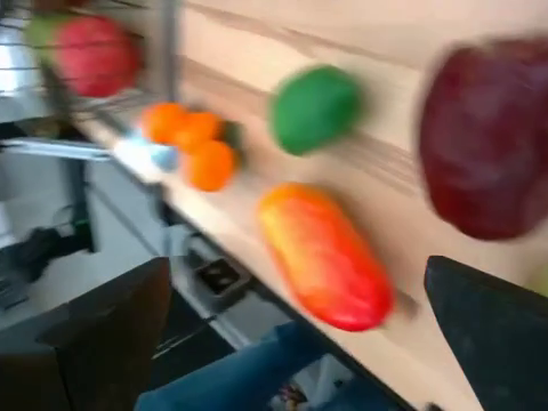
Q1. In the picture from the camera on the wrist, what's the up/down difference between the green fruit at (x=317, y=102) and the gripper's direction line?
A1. 0.039 m up

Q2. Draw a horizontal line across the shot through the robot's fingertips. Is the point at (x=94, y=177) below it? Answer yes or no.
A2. no

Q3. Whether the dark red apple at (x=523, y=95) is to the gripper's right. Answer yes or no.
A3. yes

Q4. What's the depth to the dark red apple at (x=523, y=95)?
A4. 0.123 m

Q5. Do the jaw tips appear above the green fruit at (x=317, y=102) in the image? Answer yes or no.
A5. no

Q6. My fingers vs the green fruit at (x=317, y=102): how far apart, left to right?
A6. 0.020 m to the right

